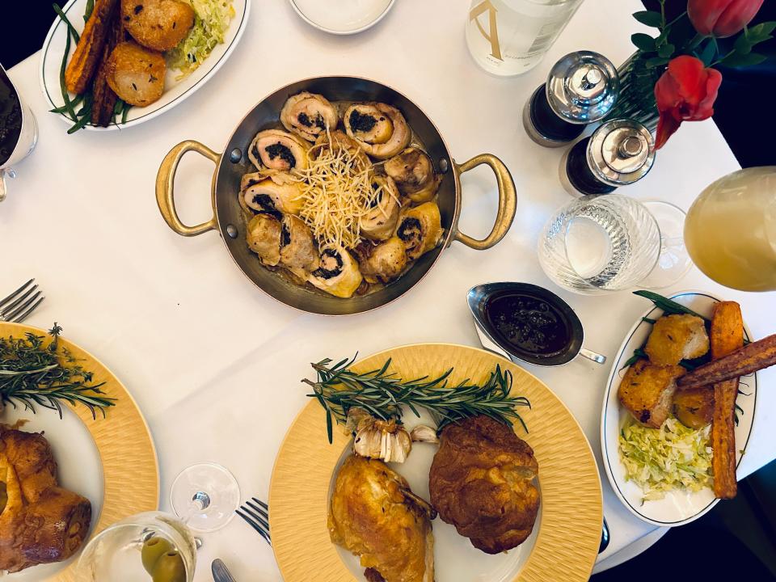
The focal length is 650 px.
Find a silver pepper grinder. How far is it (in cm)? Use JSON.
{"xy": [571, 99], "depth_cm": 55.9}
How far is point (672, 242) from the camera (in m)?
0.607
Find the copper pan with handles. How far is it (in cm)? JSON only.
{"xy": [241, 166], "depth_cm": 61.1}
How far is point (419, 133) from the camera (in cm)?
61.0
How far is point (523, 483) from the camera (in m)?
0.556
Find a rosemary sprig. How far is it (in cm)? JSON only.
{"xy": [411, 394], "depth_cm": 58.0}
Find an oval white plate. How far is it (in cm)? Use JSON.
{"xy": [618, 415], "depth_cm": 59.7}
